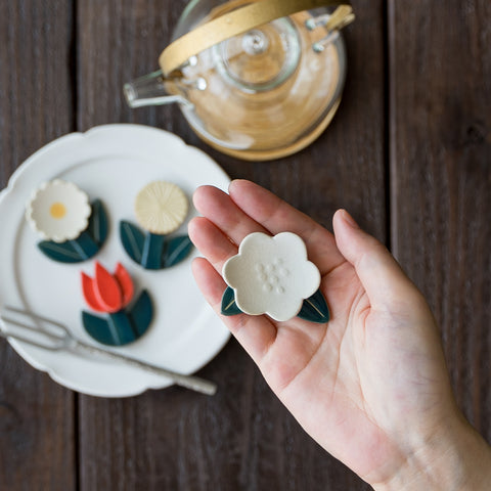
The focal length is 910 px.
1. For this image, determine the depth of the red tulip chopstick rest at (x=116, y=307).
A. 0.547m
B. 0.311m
A.
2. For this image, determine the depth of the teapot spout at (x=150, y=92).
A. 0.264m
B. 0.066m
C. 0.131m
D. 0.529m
D.
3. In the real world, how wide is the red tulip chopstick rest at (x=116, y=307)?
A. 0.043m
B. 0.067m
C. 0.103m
A.
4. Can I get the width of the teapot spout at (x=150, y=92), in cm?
2.0cm
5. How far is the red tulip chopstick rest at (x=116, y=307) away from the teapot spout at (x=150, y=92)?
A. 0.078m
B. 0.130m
B.
